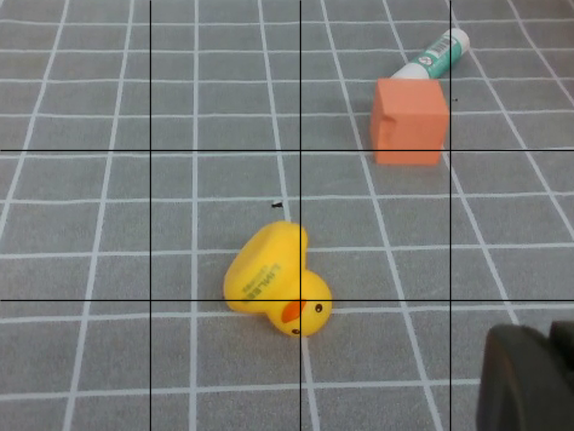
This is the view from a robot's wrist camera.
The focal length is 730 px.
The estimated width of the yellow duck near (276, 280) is 5 cm.
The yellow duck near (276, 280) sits 31 cm from the camera.
